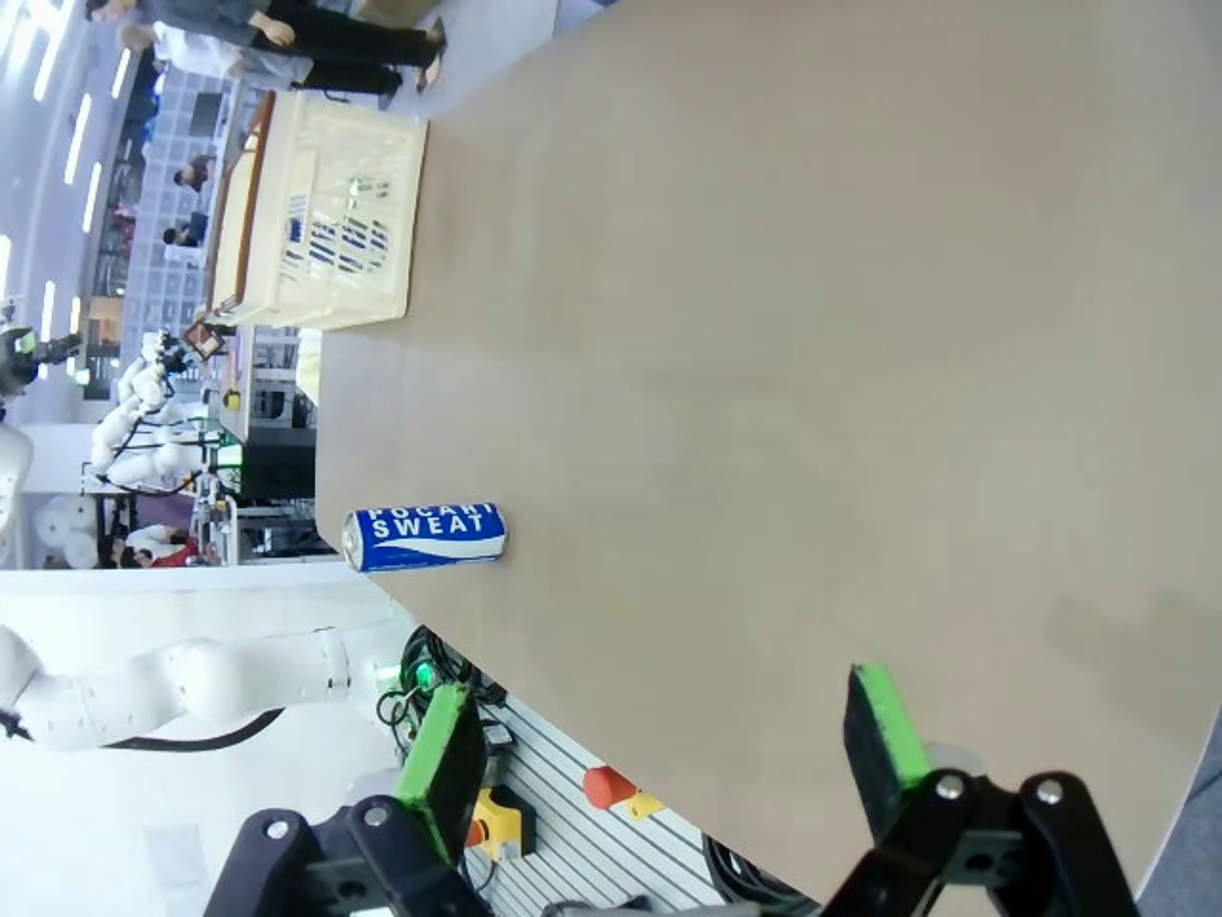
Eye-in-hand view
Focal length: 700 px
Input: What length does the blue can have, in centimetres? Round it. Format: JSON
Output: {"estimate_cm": 13}
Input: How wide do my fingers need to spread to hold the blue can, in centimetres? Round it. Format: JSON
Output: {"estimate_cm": 5}
